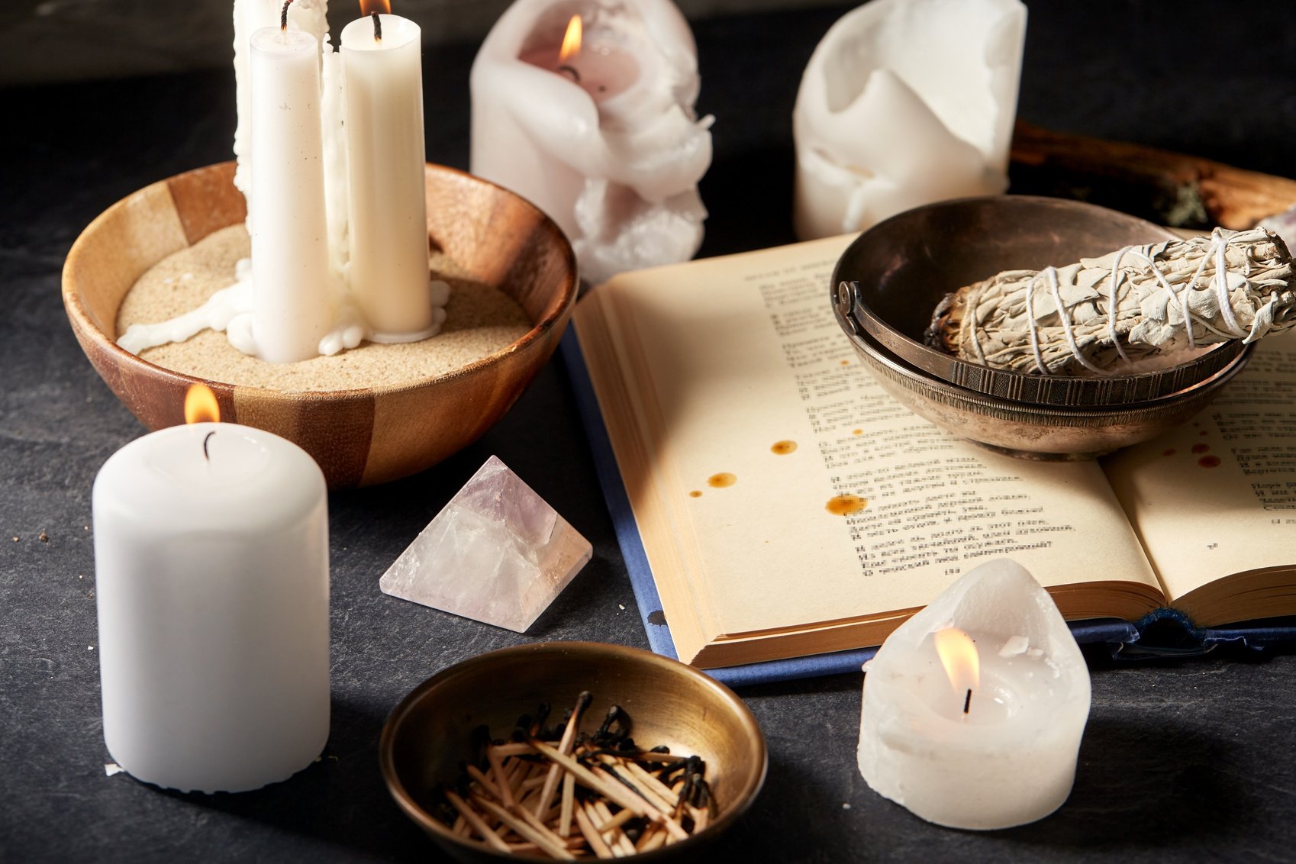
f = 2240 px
Estimate the actual length of the burning white pillar candle seen at (x=214, y=605). Report lengths in centimetres.
about 9.7 centimetres
Estimate the actual length of the yellowed book page seen at (x=819, y=447). Report lengths in centimetres.
about 19.3 centimetres
Estimate the actual length of the wooden bowl seen at (x=336, y=414). Report lengths in centimetres.
about 15.0 centimetres
Where along the depth axis is the yellowed book page seen at (x=819, y=447), counting from the camera? Report lengths in centimetres.
about 69.2 centimetres
